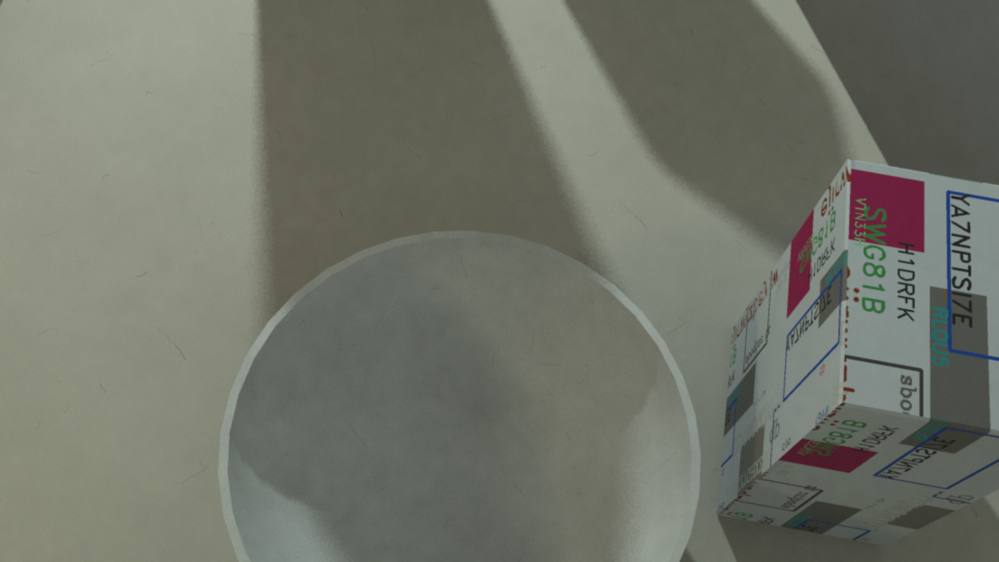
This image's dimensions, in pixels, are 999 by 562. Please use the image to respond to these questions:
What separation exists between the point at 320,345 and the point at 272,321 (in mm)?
29

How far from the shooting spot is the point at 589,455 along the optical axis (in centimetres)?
39.8

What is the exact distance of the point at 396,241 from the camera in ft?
1.240

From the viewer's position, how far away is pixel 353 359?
0.398m

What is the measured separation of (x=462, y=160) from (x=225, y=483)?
186mm

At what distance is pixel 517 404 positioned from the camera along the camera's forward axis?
411mm

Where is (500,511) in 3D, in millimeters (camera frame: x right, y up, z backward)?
(0, -86, -395)

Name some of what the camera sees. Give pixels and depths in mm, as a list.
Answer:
- bowl (459, 415): 410 mm

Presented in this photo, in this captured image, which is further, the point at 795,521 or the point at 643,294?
the point at 643,294

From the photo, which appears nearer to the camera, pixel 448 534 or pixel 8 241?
pixel 448 534

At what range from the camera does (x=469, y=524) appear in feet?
1.287

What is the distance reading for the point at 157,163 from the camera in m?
0.454

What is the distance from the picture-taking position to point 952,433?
28.6 cm

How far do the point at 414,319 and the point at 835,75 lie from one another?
0.779ft

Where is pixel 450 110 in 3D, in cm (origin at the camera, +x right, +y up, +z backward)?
(-2.2, 7.6, -47.3)

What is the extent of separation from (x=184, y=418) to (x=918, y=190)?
27.5 cm

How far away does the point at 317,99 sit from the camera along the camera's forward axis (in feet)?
1.548

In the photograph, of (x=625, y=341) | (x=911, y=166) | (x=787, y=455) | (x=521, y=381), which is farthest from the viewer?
(x=911, y=166)
